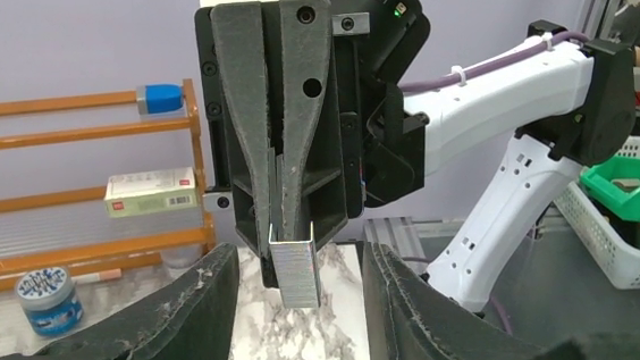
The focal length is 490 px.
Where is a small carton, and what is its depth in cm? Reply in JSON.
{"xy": [150, 192], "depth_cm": 62.3}
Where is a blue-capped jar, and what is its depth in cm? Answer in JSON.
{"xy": [47, 294], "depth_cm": 61.3}
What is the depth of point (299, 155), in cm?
18.1
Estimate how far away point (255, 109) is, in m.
0.19
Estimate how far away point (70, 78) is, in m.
0.68
